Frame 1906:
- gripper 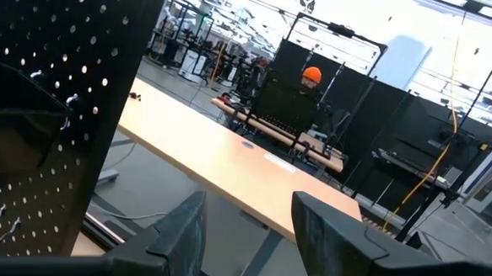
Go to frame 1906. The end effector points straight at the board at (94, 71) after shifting 115 mm to the left and 40 mm up.
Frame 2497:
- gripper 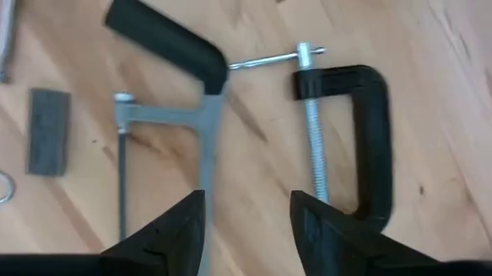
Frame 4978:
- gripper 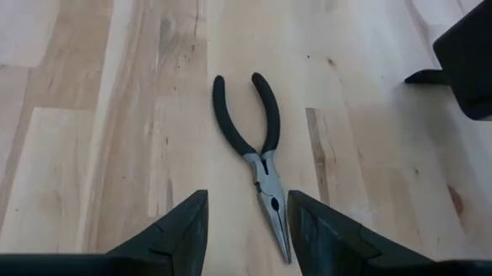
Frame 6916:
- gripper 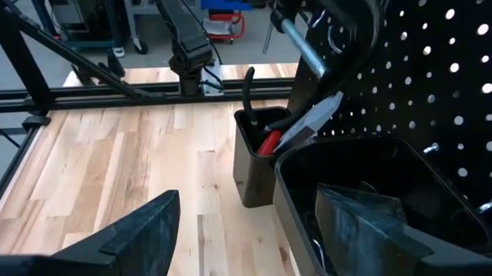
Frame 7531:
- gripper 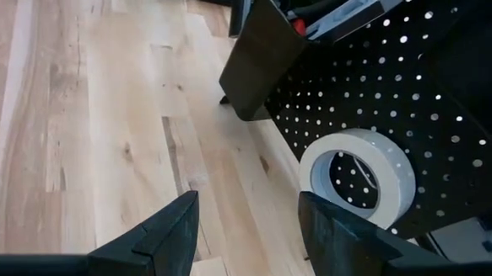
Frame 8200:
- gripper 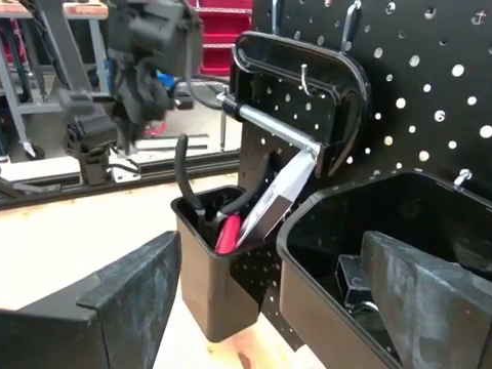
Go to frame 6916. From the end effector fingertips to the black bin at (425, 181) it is 165 mm.
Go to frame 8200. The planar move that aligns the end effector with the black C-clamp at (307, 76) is 36 mm to the right and 46 mm up.
